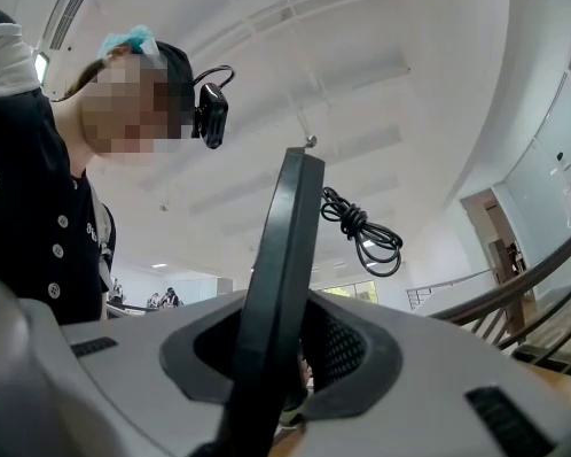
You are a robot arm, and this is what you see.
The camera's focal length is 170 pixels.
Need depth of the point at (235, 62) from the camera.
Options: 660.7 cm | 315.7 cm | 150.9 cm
150.9 cm
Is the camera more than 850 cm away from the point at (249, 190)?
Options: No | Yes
No
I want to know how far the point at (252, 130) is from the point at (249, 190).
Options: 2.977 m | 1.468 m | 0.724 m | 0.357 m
1.468 m
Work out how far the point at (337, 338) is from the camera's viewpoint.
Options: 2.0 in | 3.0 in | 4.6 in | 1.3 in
3.0 in
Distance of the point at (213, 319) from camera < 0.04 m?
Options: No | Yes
No
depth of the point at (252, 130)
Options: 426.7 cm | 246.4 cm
246.4 cm
